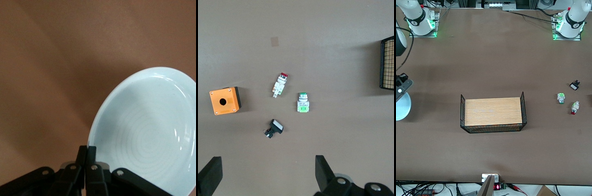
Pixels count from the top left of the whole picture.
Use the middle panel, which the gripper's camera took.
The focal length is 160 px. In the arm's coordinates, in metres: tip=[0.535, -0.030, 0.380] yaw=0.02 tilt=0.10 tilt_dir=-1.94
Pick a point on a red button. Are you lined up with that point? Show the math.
Red button: at (279, 85)
Where the gripper would land: (281, 97)
Offset right in the image ≈ -0.003 m
Offset up in the image ≈ 0.045 m
Image right, in the arm's axes = (cos(yaw), sin(yaw)) = (cos(0.02), sin(0.02)) = (1.000, 0.020)
Image up, in the arm's axes = (-sin(yaw), cos(yaw)) = (-0.020, 1.000)
Move = offset right × image right + offset up × image up = -0.003 × (1.000, 0.020) + 0.045 × (-0.020, 1.000) = (-0.004, 0.045) m
Target = tip + move = (0.535, -0.030) + (-0.004, 0.045) = (0.531, 0.015) m
Distance to move = √((-0.004)² + 0.045²) = 0.045 m
Lined up (within 0.02 m)? 0.045 ≥ 0.02, so no
